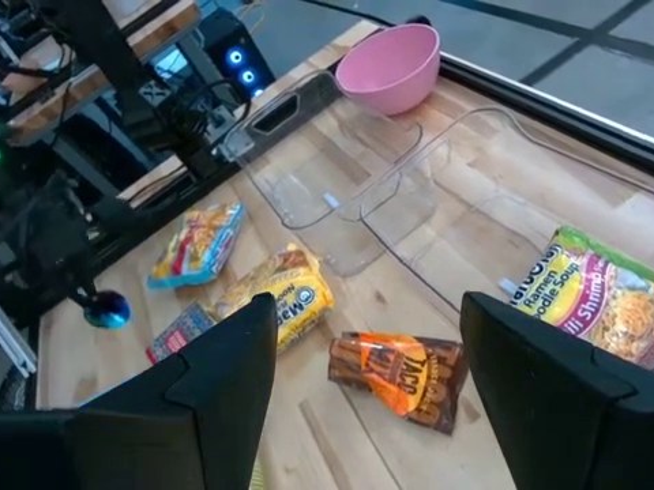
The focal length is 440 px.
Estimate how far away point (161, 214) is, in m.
0.705
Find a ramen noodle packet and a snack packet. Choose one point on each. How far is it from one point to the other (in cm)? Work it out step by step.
Ramen noodle packet: pixel (589, 290), depth ≈ 33.1 cm
Snack packet: pixel (408, 368), depth ≈ 39.2 cm
Gap across the image ≈ 14.7 cm
Depth gap = 39.2 − 33.1 = 6.1 cm
Distance = √(gap across the image² + depth gap²) = √(14.7² + 6.1²) = 15.9 cm
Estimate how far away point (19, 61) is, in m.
1.635
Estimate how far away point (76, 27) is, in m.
0.534
